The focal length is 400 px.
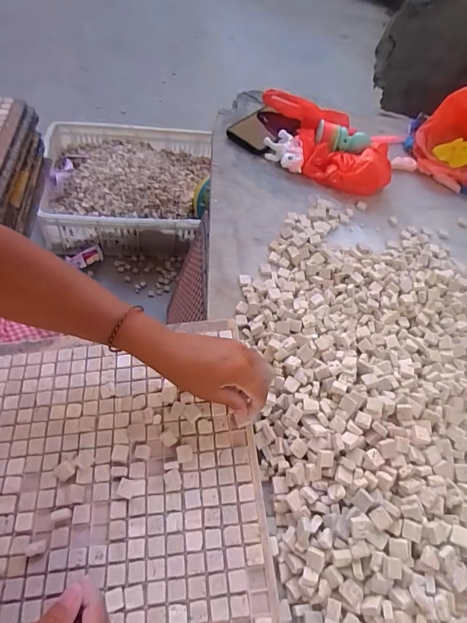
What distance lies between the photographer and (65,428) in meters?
0.42

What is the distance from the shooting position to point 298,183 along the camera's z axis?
2.344ft

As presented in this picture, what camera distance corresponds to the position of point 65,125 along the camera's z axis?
1180 mm

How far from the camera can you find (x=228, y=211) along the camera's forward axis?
63.9cm

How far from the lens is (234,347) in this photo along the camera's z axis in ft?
1.28

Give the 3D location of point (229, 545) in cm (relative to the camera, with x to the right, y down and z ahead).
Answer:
(-0.4, 21.0, 35.7)

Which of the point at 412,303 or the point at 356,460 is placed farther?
the point at 412,303

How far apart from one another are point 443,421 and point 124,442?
343 mm

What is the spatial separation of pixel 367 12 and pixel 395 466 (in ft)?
8.97

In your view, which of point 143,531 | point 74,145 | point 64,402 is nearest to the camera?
point 143,531

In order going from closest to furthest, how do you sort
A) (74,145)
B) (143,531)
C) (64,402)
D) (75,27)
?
1. (143,531)
2. (64,402)
3. (74,145)
4. (75,27)

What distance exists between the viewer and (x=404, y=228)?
69.5cm

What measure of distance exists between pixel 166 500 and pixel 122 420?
3.73 inches

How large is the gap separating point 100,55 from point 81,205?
0.85 m

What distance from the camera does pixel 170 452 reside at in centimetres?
40.8

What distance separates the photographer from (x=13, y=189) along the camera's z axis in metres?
0.62

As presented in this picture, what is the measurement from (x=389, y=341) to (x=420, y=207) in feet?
1.21

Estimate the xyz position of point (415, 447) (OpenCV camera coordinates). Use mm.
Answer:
(187, 139, 406)

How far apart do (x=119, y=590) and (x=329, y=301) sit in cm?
40.1

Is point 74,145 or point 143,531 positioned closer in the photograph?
point 143,531

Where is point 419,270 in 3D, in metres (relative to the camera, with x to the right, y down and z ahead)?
(0.283, -0.062, 0.603)

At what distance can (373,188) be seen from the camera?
71.8 cm
